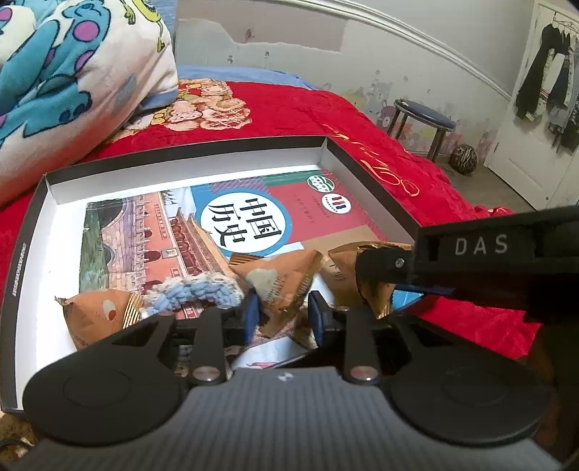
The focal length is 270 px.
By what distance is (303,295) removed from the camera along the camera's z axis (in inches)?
5.67

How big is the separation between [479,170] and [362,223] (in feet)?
7.946

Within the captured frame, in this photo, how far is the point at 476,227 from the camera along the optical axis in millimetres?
66

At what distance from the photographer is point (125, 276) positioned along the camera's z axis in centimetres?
16.2

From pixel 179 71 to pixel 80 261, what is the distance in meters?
0.646

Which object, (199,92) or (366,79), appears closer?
(199,92)

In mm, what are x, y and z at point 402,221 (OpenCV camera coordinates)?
(102, -7, 220)

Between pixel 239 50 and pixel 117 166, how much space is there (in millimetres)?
889

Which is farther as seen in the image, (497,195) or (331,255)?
(497,195)

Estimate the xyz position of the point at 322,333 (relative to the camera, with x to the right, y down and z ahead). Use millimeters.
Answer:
(14, 40, 99)

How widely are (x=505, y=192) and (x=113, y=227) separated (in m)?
2.610

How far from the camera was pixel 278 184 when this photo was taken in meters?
0.263

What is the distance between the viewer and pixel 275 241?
212 mm

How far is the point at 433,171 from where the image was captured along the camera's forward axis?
15.89 inches

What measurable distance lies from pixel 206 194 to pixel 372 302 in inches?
6.55

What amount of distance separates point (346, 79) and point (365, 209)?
43.27 inches

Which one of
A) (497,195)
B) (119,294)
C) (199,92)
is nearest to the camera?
(119,294)

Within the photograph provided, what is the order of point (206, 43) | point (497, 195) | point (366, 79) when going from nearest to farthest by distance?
point (206, 43)
point (366, 79)
point (497, 195)

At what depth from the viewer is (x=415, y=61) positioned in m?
1.128

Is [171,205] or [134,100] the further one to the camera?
[134,100]

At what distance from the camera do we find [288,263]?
0.475ft

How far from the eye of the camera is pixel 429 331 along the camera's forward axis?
0.076m

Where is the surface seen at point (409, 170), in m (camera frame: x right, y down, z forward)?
(0.185, -0.090, 0.369)
